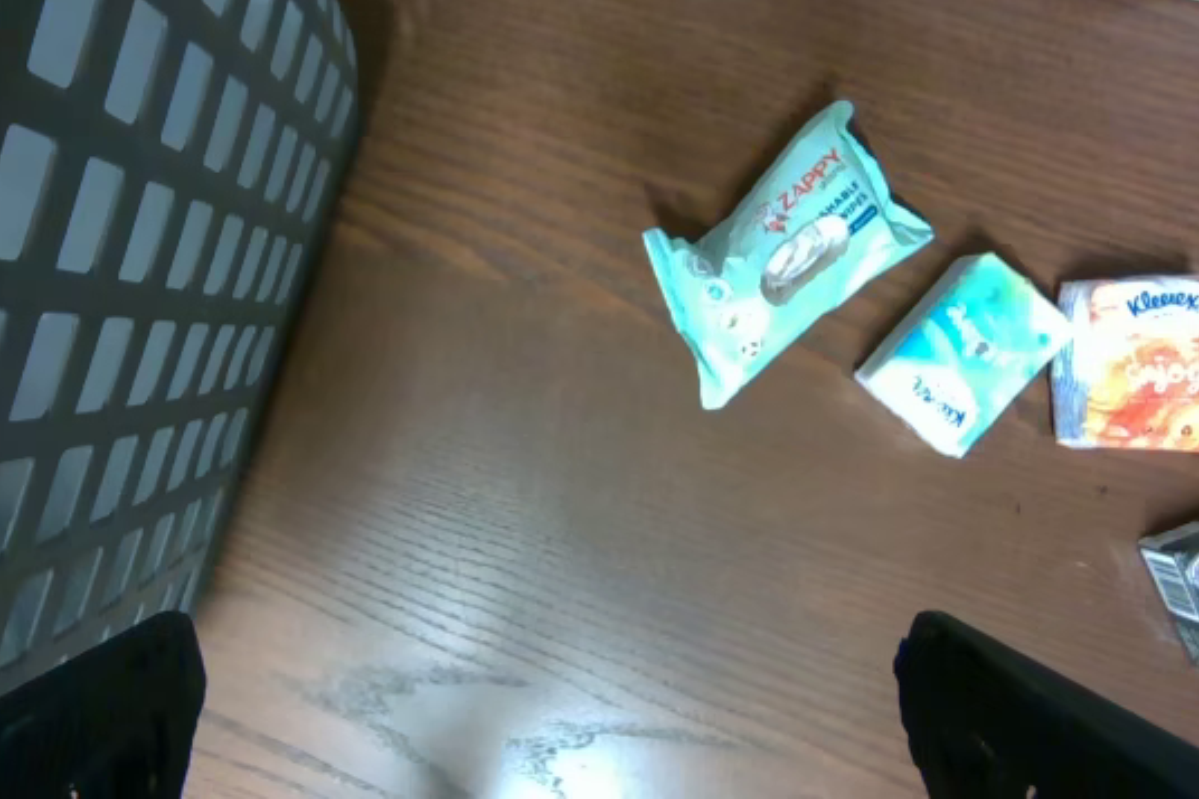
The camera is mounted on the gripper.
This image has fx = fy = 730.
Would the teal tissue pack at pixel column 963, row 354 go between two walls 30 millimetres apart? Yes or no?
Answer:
no
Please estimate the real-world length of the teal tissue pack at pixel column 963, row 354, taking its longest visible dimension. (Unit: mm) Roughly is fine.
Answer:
The longest side of the teal tissue pack at pixel column 963, row 354 is approximately 76 millimetres.
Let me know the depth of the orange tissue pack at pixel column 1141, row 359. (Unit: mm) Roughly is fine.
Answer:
Relative to the camera, the orange tissue pack at pixel column 1141, row 359 sits at a depth of 295 millimetres.
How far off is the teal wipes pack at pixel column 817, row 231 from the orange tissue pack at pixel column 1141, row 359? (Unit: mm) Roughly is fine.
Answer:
The distance of the orange tissue pack at pixel column 1141, row 359 from the teal wipes pack at pixel column 817, row 231 is about 144 millimetres.
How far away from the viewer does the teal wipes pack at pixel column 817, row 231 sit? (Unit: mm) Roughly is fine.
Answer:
In camera coordinates, the teal wipes pack at pixel column 817, row 231 has a depth of 296 millimetres.
